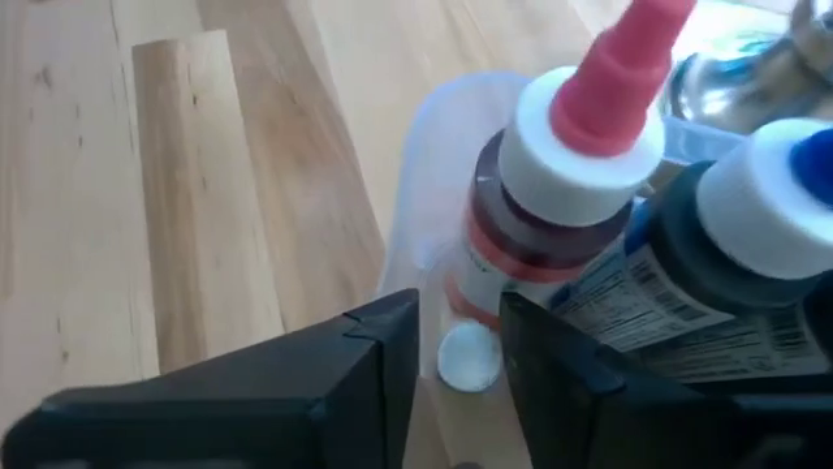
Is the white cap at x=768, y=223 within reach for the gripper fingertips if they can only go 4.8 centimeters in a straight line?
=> no
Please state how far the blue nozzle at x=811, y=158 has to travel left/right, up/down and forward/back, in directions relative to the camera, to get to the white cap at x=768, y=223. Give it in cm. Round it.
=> left by 0 centimeters, down by 1 centimeter, forward by 0 centimeters
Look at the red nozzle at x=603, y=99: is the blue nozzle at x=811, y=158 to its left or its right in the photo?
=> right
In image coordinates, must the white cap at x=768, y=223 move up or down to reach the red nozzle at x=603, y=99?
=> up
